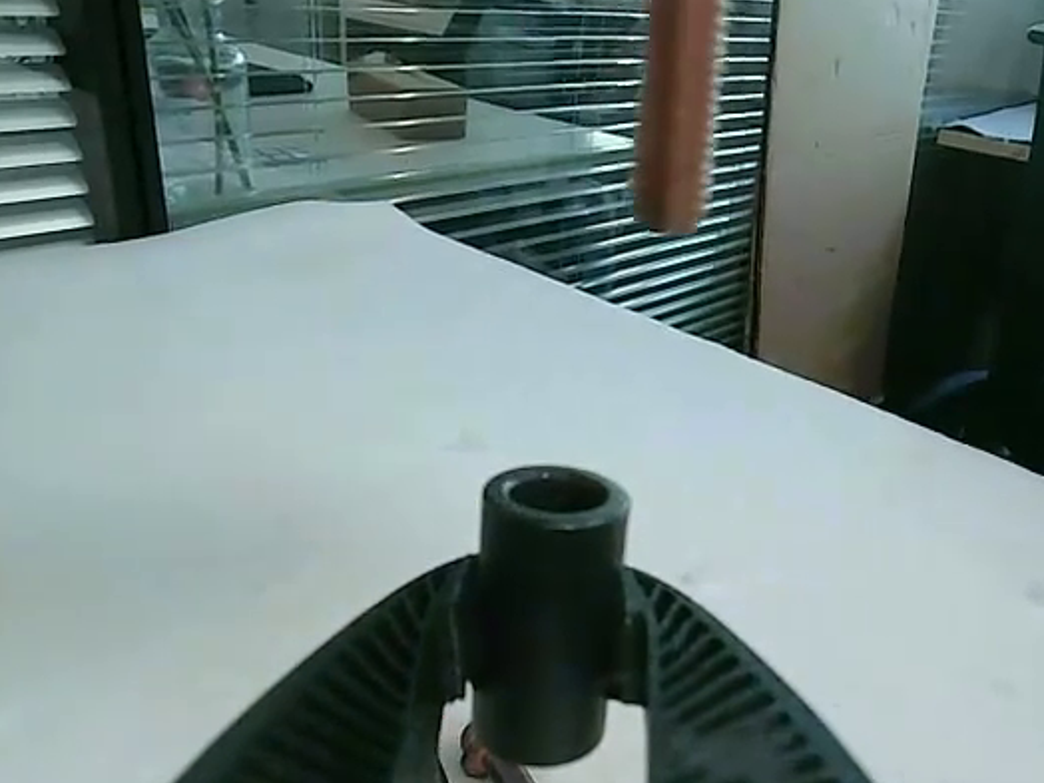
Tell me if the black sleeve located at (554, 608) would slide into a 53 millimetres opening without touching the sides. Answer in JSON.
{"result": true}
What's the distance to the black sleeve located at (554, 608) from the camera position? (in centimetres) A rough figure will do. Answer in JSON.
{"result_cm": 12}
